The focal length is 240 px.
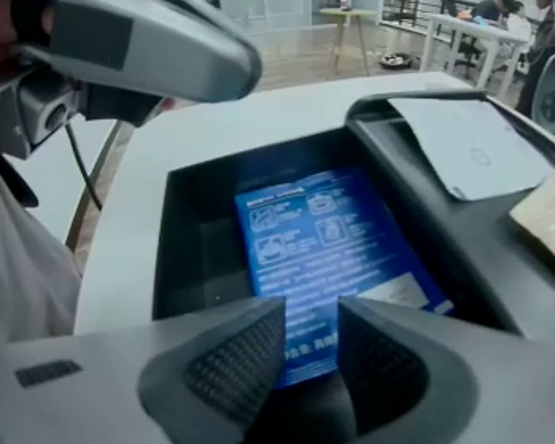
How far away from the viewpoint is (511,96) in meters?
1.705

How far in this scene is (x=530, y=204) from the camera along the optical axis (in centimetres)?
7.1

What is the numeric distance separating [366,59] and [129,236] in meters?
3.293

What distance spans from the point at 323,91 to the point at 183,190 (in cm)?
28.9

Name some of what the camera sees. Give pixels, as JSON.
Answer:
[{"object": "blue packet", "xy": [320, 236]}]

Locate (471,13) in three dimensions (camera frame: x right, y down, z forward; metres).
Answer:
(1.864, -1.992, 1.318)

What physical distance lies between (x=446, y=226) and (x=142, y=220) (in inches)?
8.63

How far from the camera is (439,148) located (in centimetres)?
10.3

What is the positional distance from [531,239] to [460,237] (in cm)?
3.7

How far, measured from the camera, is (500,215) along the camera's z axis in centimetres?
8.0

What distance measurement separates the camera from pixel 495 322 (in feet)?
0.204

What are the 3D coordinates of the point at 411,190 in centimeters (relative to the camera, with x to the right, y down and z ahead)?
(6.1, -1.3, 9.9)

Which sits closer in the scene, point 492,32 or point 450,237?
point 450,237

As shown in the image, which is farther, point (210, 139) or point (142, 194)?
point (210, 139)

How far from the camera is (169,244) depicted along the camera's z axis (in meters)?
0.123

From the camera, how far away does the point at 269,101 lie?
1.075 ft

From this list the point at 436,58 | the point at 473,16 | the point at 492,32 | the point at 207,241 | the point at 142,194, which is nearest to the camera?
the point at 207,241

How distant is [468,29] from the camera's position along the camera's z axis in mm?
1224
